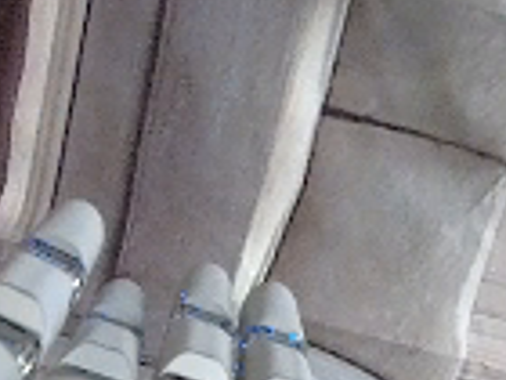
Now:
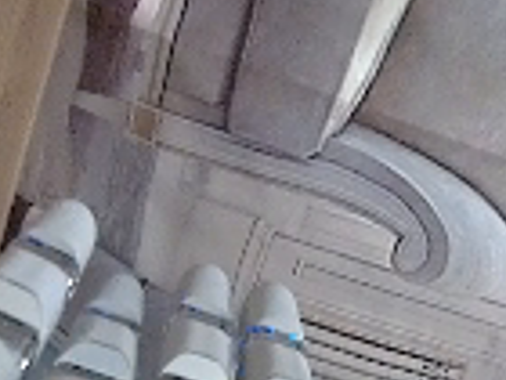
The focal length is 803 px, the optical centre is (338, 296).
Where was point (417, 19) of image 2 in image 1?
[310, 209]
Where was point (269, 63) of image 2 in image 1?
[149, 265]
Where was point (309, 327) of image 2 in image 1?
out of view
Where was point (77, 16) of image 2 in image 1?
out of view
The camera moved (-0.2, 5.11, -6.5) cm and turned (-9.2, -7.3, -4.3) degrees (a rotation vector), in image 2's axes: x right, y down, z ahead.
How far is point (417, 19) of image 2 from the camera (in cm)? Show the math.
In image 1: (310, 209)
Lens distortion: small, but non-square pixels can throw off triangulation
Depth by eye ≈ 63.3 cm
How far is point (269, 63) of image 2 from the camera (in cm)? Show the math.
In image 1: (149, 265)
Lens distortion: small, but non-square pixels can throw off triangulation
Depth by eye ≈ 62.5 cm
